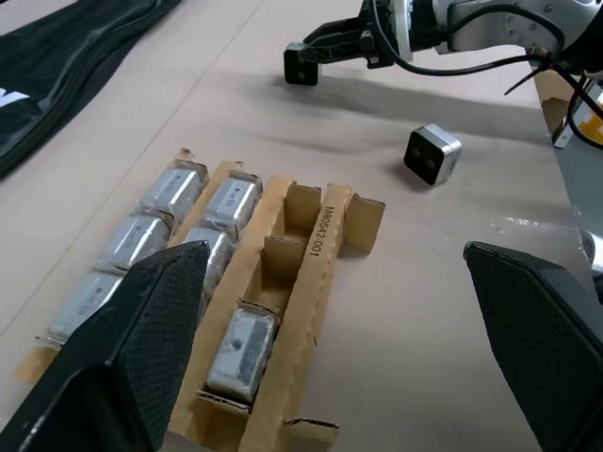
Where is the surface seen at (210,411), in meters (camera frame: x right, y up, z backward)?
(-0.046, -0.093, -0.183)

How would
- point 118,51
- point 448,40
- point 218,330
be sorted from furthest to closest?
point 118,51 → point 448,40 → point 218,330

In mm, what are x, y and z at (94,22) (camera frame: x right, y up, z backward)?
(-254, 246, -445)

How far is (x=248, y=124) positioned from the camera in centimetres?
37.6

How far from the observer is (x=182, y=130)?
36.9 cm

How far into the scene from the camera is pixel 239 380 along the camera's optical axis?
0.556 feet

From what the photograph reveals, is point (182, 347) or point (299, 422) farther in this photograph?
point (299, 422)

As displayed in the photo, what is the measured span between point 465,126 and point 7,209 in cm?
42.2

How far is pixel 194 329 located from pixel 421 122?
34.8 cm

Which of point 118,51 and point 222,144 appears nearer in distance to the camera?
point 222,144

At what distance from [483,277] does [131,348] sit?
0.267 ft

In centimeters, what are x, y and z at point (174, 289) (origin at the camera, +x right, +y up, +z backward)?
(-2.8, -1.4, -7.9)

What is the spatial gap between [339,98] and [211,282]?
0.278m

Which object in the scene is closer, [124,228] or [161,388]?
[161,388]

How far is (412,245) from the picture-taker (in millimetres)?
280

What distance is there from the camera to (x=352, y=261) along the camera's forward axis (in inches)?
10.63

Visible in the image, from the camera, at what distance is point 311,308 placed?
202 millimetres

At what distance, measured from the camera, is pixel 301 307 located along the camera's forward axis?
203mm

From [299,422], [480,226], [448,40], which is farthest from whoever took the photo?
[448,40]

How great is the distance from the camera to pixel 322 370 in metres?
0.220

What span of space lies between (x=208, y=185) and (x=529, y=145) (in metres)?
0.304

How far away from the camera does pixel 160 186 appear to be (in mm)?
252
